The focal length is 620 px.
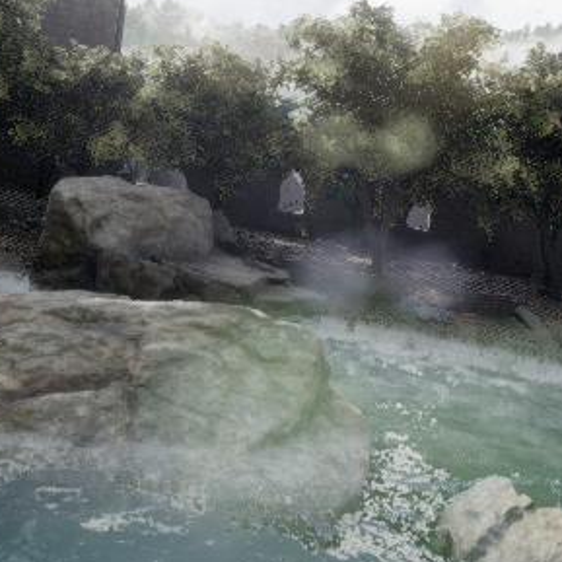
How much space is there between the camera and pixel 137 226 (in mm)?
21354

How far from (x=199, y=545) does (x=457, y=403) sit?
10553 mm

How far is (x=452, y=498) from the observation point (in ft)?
39.3

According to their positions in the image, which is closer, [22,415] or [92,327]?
[22,415]

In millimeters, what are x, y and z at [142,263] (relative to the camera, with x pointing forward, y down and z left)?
(19531, -647, 3952)

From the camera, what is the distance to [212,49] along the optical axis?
1005 inches

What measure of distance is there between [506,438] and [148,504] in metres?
10.5

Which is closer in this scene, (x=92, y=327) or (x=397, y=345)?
(x=92, y=327)

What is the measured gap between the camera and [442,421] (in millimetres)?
17957

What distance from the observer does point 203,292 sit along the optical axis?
20359mm

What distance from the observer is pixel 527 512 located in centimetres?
1056

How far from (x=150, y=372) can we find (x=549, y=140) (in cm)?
2124

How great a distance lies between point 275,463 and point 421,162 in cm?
1582

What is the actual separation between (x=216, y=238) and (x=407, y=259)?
44.9 ft

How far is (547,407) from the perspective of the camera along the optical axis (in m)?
19.3

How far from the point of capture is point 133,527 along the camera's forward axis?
10906 mm

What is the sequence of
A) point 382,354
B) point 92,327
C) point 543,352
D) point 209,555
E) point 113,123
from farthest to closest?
1. point 113,123
2. point 543,352
3. point 382,354
4. point 92,327
5. point 209,555

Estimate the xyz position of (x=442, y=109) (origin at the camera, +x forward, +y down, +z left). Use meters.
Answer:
(24.61, -7.16, -6.79)

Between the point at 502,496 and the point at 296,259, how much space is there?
17830 millimetres

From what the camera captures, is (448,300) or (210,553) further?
(448,300)

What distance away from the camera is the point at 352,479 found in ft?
38.4

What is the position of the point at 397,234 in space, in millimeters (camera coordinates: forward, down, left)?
(34201, -2687, -6673)

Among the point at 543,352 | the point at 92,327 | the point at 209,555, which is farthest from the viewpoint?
the point at 543,352
